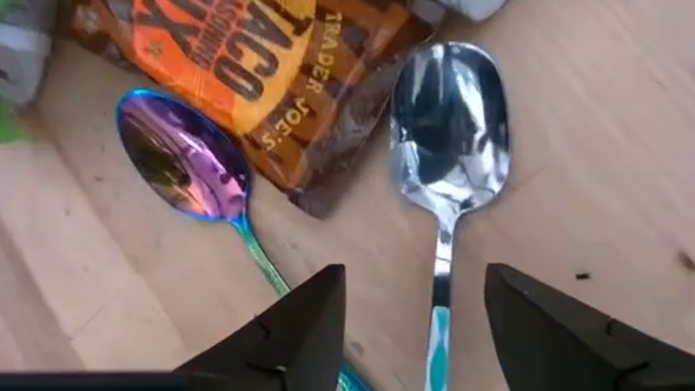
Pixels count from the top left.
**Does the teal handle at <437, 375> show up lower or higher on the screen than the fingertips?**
In the image, the teal handle at <437, 375> appears lower than the fingertips.

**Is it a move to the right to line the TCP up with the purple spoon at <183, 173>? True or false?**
false

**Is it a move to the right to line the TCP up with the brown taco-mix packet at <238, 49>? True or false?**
false

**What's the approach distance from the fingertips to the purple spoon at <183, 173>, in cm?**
The forward offset of the purple spoon at <183, 173> from the gripper's fingertips along the tool axis is 5.3cm.

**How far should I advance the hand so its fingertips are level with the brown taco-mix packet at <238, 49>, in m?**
Moving straight along its axis, the tool tip reaches the level of the brown taco-mix packet at <238, 49> after 0.054m.

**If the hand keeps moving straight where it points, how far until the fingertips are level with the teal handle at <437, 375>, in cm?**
Looking down the gripper's axis, the fingertips are behind the teal handle at <437, 375> by 1.1cm.

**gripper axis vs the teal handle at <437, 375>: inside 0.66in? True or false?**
false

